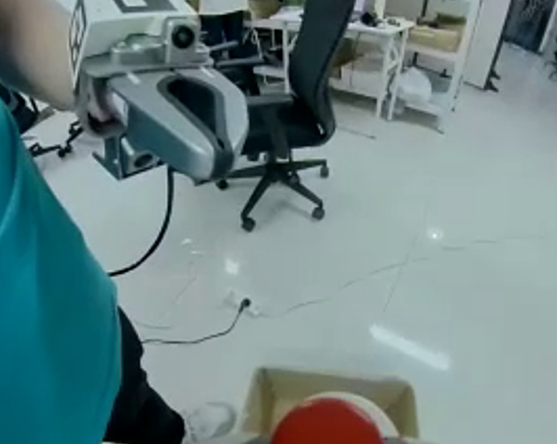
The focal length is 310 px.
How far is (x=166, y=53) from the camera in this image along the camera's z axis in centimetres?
22.1

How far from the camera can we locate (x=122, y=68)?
8.22 inches

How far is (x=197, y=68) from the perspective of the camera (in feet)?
0.79

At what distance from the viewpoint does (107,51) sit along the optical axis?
0.21m

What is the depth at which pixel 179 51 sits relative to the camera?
226 millimetres

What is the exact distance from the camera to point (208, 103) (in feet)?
0.76
